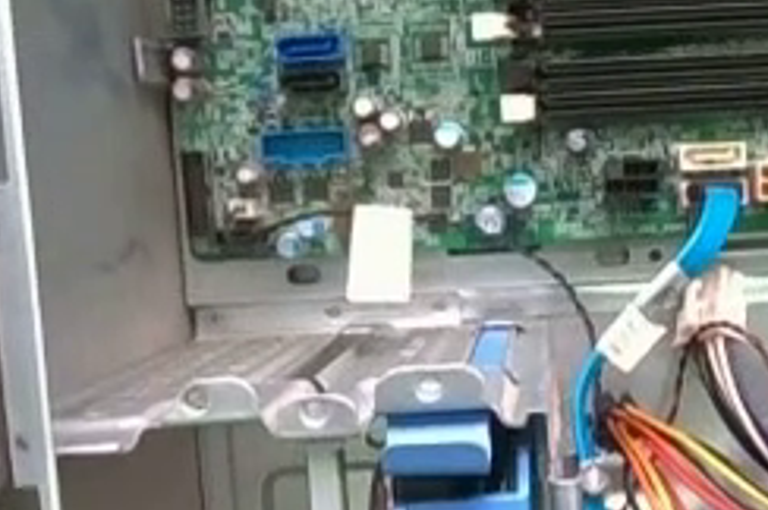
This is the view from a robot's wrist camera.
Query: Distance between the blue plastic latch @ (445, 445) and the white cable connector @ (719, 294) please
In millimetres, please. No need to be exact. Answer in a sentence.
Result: The distance of the blue plastic latch @ (445, 445) from the white cable connector @ (719, 294) is about 165 millimetres.
